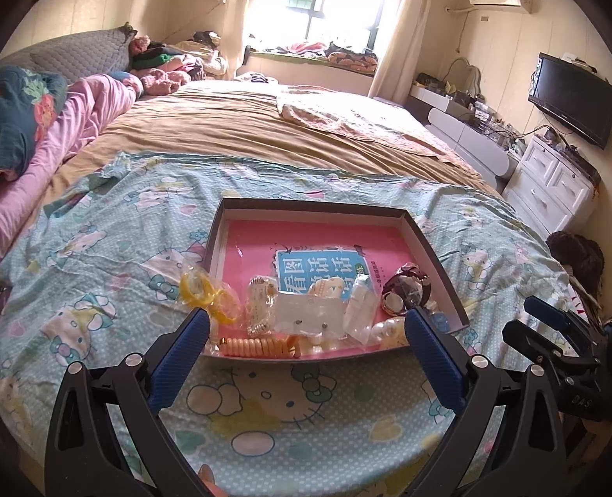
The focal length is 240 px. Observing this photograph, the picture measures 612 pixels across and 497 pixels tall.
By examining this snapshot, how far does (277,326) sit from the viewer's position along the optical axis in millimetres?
211

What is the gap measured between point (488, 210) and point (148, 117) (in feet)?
4.014

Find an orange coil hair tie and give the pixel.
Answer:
(259, 346)

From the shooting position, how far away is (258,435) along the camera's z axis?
0.160m

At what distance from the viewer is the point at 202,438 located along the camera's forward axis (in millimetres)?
143

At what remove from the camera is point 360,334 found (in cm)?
23.8

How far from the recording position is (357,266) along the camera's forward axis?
0.319 metres

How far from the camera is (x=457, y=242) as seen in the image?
392mm

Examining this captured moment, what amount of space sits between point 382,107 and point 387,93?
1.362 m

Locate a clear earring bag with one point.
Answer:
[308,318]

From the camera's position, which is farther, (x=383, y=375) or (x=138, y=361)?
(x=383, y=375)

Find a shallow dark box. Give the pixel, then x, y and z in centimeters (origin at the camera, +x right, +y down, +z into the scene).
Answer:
[425,251], at (18.3, 0.5, 33.7)

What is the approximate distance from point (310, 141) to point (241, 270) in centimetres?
47.8

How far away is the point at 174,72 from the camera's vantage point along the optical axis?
1.112 metres

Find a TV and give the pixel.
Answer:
(572, 101)

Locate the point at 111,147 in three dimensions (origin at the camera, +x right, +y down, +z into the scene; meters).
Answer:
(-0.573, -0.294, 0.489)

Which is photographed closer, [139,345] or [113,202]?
[139,345]

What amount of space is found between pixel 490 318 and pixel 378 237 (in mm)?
232

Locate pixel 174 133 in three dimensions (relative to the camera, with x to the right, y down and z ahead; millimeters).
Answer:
(-390, -341, 577)

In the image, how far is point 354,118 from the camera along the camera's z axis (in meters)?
0.919

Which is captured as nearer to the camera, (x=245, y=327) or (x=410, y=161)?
(x=245, y=327)
